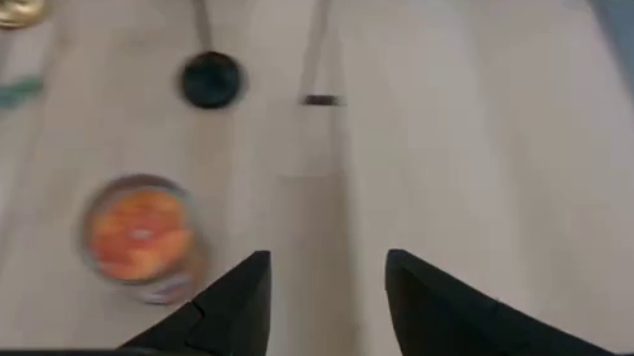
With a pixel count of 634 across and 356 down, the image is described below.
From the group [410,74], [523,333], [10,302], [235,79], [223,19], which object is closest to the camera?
[523,333]

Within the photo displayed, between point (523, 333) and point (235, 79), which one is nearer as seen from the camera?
point (523, 333)

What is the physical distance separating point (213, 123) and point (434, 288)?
0.351 meters

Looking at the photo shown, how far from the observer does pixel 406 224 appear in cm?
21.7

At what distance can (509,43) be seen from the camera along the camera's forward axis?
284 millimetres

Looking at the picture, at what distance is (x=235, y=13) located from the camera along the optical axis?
1.539 feet

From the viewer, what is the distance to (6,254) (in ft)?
1.048

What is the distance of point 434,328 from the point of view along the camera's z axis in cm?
7.9

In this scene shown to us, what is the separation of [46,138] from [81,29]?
138 mm

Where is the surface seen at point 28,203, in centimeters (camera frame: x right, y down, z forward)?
(-25.3, 2.2, 34.1)

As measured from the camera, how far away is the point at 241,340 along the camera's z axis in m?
0.068

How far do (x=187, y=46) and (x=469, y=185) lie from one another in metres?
0.339

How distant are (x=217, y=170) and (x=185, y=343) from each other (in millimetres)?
331

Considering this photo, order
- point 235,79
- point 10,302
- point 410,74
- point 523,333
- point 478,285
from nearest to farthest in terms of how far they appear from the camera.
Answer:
point 523,333
point 478,285
point 410,74
point 10,302
point 235,79

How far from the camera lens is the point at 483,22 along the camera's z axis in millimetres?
291

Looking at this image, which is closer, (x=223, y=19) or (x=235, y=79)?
(x=235, y=79)

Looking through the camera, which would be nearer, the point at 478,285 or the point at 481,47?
the point at 478,285

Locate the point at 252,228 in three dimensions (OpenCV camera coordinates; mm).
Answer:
(-57, 45, 358)

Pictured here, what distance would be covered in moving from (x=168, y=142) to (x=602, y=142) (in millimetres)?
337

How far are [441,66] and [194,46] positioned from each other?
0.282m

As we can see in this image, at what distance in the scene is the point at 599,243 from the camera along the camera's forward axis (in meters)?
0.226

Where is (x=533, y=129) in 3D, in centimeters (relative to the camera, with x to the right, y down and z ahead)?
(12.8, -2.8, 25.5)

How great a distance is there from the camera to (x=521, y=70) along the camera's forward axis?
0.276 meters
